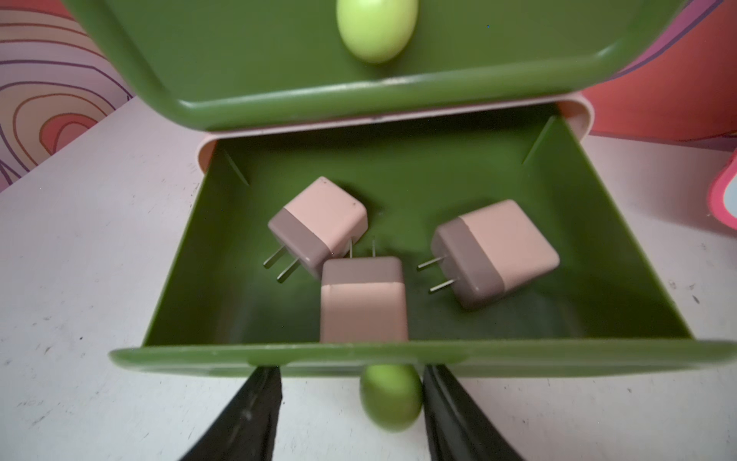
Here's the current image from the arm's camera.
What tool-frame translation puts the tip on the pale green ball knob located at (374, 23), in inches? Reply in plain English.

0.2 inches to the right, 4.1 inches up and 1.2 inches forward to reach the pale green ball knob located at (374, 23).

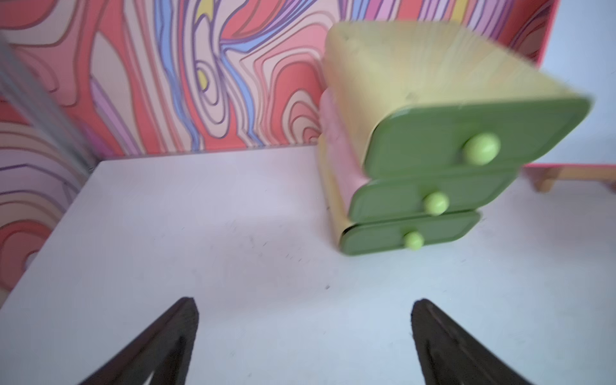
What tool-frame translation puts the tip on the pale green ball knob located at (482, 147), in inches? Reply in plain English.

5.8 inches to the right, 1.4 inches up and 4.6 inches forward to reach the pale green ball knob located at (482, 147).

